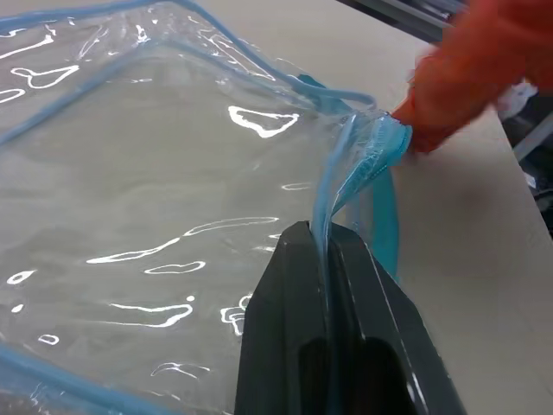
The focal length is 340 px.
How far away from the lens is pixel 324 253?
0.07 m

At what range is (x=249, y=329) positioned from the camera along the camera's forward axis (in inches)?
2.44

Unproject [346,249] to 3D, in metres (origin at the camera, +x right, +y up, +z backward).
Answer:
(0.015, -0.009, -0.073)

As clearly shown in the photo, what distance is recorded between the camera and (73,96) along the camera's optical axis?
171 mm

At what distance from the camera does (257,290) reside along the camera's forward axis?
2.72 inches

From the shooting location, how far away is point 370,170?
3.70 inches

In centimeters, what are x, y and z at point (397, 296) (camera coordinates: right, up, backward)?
(2.3, -1.6, -6.3)

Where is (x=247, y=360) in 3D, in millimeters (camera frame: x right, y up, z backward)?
(-5, -26, -58)

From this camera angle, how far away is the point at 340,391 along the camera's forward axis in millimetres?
62

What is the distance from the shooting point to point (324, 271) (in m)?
0.07

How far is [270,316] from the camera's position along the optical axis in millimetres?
62

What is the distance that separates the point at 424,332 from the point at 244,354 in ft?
0.10

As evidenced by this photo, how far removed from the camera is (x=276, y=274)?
69 mm
